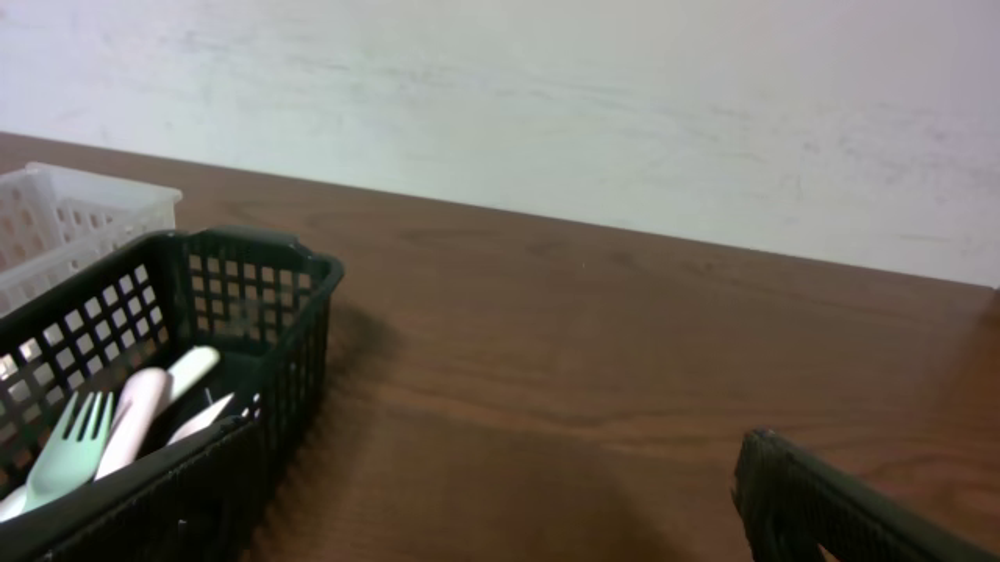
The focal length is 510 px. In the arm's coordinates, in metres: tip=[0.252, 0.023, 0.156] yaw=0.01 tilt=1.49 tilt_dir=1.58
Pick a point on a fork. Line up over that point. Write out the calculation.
Fork: pixel (64, 469)
Where the gripper would land: below the image
Offset right in the image ≈ -0.200 m
Offset up in the image ≈ 0.099 m
Image right, in the arm's axes = (cos(yaw), sin(yaw)) = (cos(0.01), sin(0.01)) = (1.000, 0.010)
Image up, in the arm's axes = (-sin(yaw), cos(yaw)) = (-0.010, 1.000)
Move = offset right · image right + offset up · image up = -0.200 · (1.000, 0.010) + 0.099 · (-0.010, 1.000) = (-0.201, 0.097) m
Goal = tip + move = (0.252, 0.023) + (-0.201, 0.097) = (0.051, 0.120) m
Length of the move = √((-0.201)² + 0.097²) = 0.223 m
Lined up before the move (within 0.02 m)? 0.223 ≥ 0.02, so no
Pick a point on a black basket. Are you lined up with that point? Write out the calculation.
Black basket: pixel (221, 288)
Where the gripper would land: below the image
Offset right in the image ≈ -0.174 m
Offset up in the image ≈ 0.215 m
Image right, in the arm's axes = (cos(yaw), sin(yaw)) = (cos(0.01), sin(0.01)) = (1.000, 0.010)
Image up, in the arm's axes = (-sin(yaw), cos(yaw)) = (-0.010, 1.000)
Move = offset right · image right + offset up · image up = -0.174 · (1.000, 0.010) + 0.215 · (-0.010, 1.000) = (-0.176, 0.213) m
Goal = tip + move = (0.252, 0.023) + (-0.176, 0.213) = (0.076, 0.236) m
Length of the move = √((-0.176)² + 0.213²) = 0.276 m
Lined up (within 0.02 m)? 0.276 ≥ 0.02, so no
